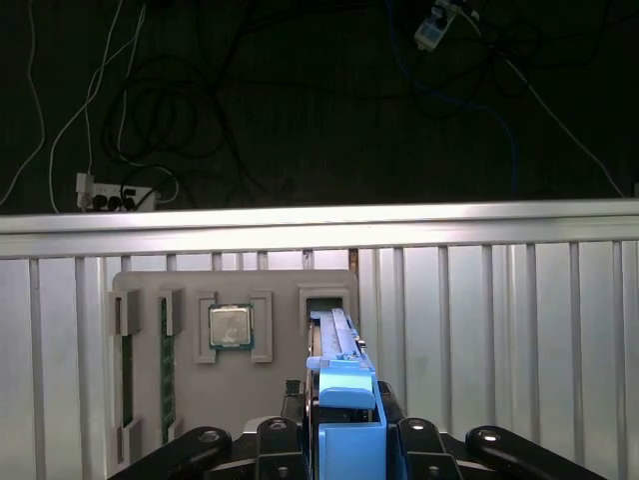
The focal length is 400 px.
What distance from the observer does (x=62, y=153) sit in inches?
45.41

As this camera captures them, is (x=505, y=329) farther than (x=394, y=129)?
No

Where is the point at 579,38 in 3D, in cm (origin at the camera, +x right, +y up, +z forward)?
(79.5, 63.1, 119.4)

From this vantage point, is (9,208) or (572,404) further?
(9,208)

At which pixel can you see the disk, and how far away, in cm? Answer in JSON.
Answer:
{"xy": [336, 342], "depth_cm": 18.0}

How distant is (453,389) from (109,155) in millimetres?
1162

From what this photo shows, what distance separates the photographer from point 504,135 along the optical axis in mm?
1195

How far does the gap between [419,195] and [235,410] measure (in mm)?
972

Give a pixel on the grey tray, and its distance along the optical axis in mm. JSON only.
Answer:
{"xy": [269, 390], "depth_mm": 334}

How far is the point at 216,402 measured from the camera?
1.094 ft

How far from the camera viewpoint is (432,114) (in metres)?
1.185

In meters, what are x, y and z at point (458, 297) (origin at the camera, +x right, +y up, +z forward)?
(0.123, -0.046, 0.348)

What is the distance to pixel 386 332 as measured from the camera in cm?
34.6

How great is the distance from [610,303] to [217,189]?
1.008 metres

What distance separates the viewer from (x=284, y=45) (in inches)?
45.80

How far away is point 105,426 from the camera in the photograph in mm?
340

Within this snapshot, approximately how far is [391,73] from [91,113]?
901 millimetres

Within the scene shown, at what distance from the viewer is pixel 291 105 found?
45.95 inches
